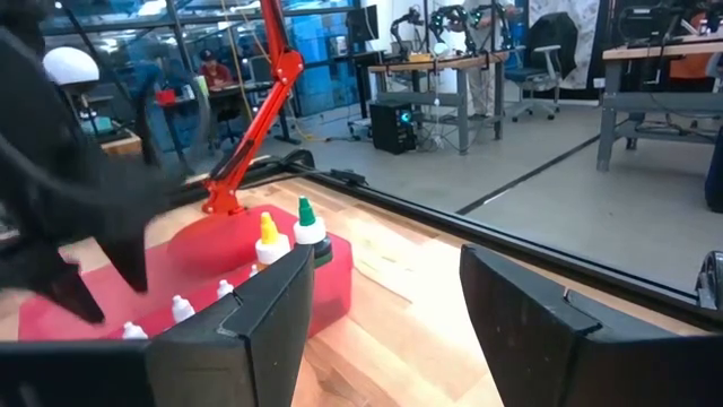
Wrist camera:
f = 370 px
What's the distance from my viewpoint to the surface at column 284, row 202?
0.6m

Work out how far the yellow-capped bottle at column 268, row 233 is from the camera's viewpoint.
0.3m

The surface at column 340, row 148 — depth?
4.0m

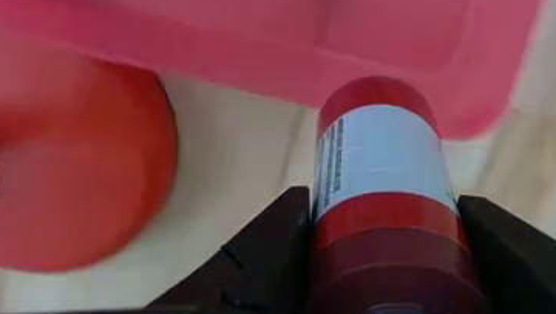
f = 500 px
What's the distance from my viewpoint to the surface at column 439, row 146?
0.1m

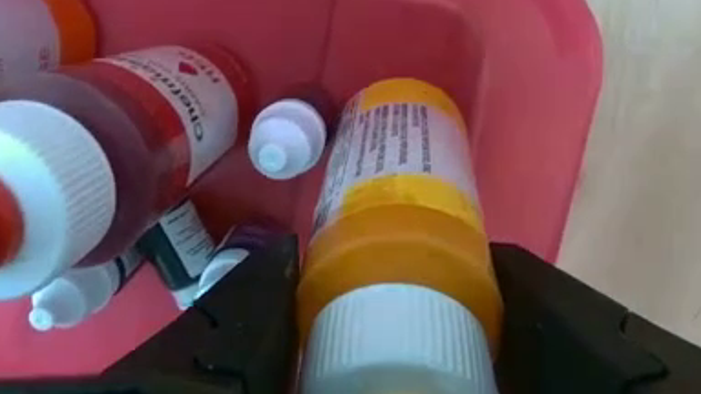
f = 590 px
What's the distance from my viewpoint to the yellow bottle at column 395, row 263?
0.1m

